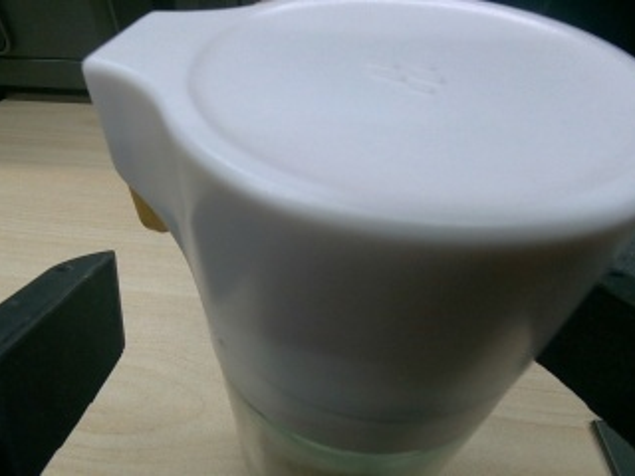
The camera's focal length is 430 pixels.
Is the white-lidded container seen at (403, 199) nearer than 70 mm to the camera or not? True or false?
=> True
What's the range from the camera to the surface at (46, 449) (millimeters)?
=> 65 mm
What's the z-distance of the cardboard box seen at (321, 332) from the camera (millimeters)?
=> I don't see any cardboard box in this image.
